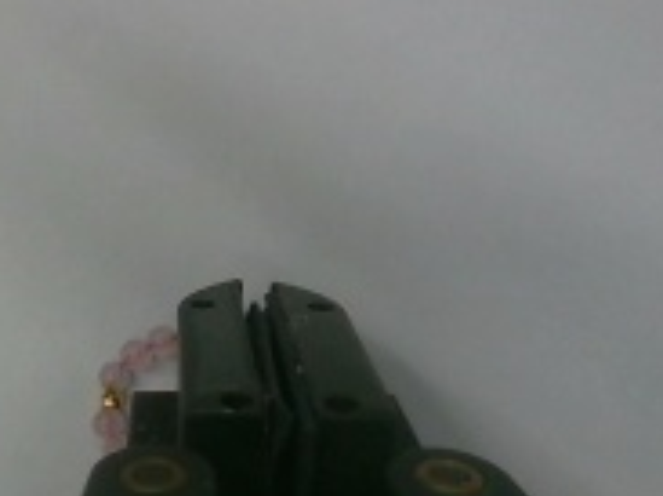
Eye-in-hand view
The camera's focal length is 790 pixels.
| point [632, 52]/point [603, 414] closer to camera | Point [603, 414]. |
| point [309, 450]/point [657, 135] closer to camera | Point [309, 450]. |
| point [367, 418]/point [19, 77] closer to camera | Point [367, 418]. |
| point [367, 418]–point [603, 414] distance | 6.4 centimeters. |
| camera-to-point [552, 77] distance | 14.9 centimeters. |
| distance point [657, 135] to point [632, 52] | 1.7 centimeters. |
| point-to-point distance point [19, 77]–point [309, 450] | 9.3 centimeters. |
